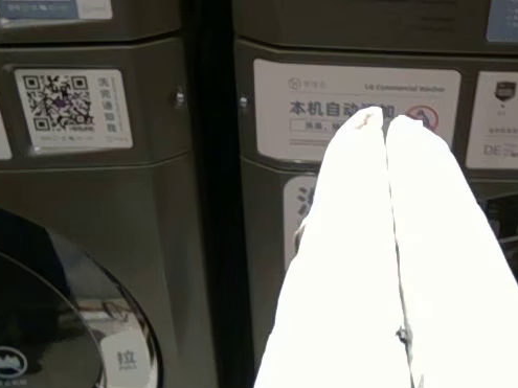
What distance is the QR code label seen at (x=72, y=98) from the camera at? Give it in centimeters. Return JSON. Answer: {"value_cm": 65.7}
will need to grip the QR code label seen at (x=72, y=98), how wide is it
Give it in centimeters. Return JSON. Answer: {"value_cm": 9.9}
